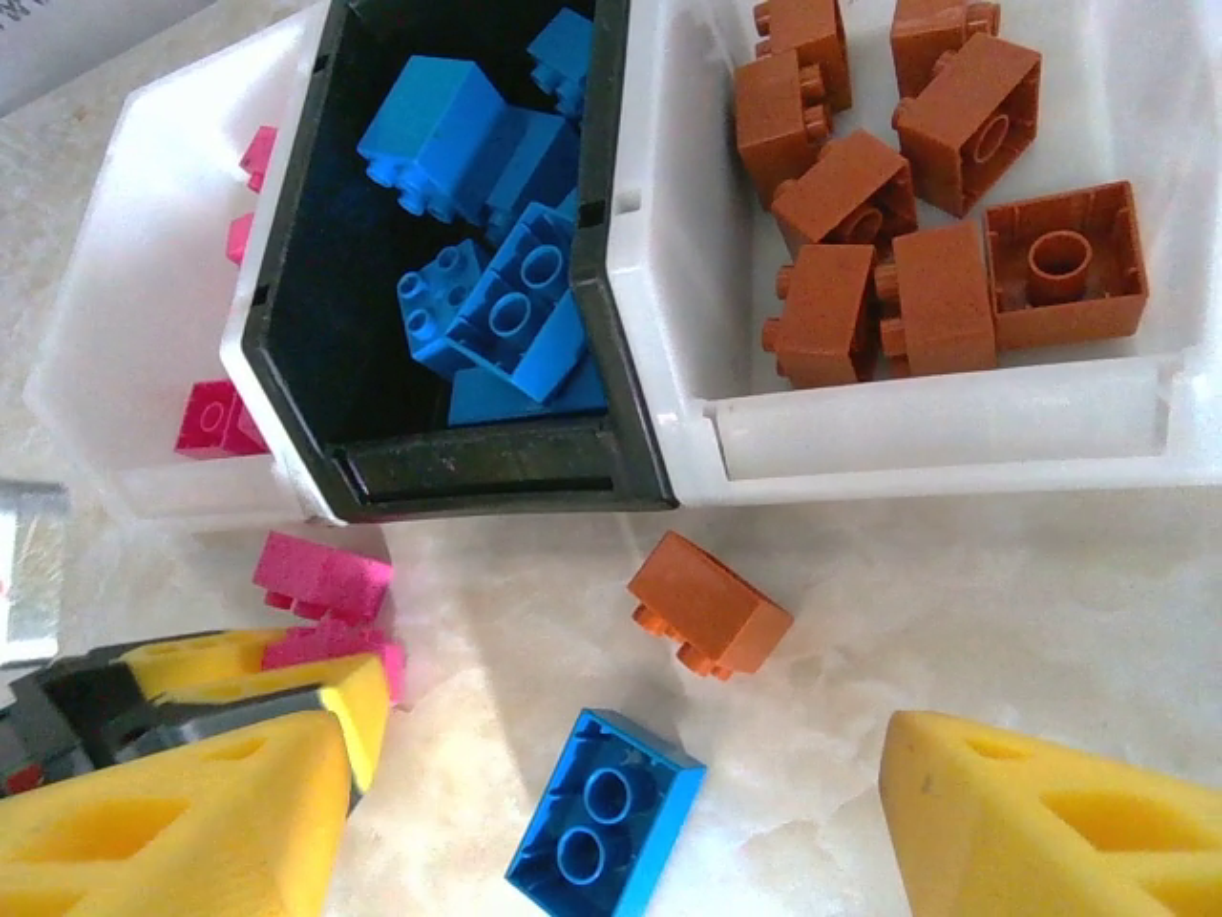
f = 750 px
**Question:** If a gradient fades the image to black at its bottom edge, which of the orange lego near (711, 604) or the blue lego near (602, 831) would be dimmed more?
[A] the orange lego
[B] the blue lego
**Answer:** [B] the blue lego

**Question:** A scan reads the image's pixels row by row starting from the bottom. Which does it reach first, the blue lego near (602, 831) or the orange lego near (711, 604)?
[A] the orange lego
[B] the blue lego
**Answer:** [B] the blue lego

